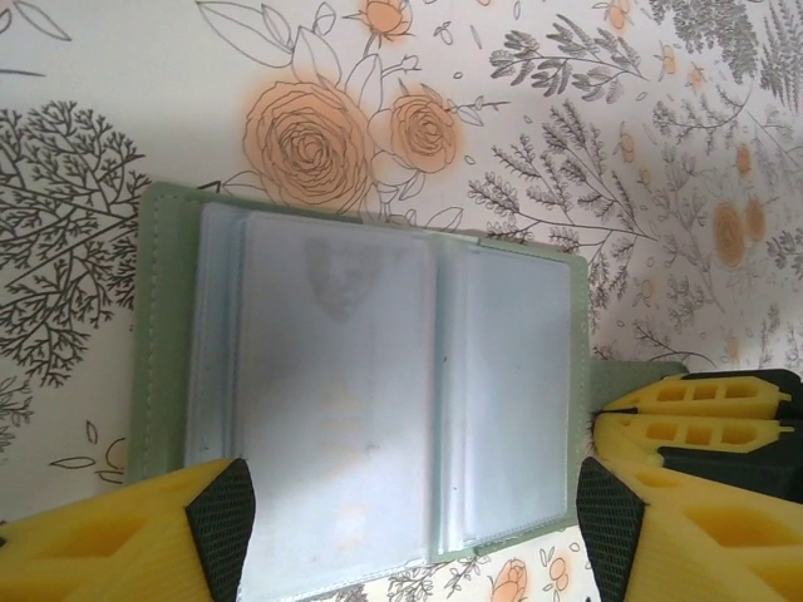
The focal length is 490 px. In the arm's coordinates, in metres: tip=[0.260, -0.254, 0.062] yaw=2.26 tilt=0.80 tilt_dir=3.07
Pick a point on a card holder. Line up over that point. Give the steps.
Card holder: pixel (385, 370)
Going straight down, the gripper lands at: (314, 443)
Gap right in the picture ≈ 0.022 m
Gap up in the picture ≈ 0.019 m
Picture right, in the arm's axes = (cos(yaw), sin(yaw)) = (cos(2.26), sin(2.26)) = (-0.636, 0.772)
Picture up, in the arm's axes = (-sin(yaw), cos(yaw)) = (-0.772, -0.636)
Move = gap right · picture right + gap up · picture up = 0.022 · (-0.636, 0.772) + 0.019 · (-0.772, -0.636) = (-0.029, 0.005) m
Goal = tip + move = (0.260, -0.254) + (-0.029, 0.005) = (0.231, -0.249) m
Length of the move = √((-0.029)² + 0.005²) = 0.029 m
Lined up to begin with (within 0.02 m)? 0.029 ≥ 0.02, so no
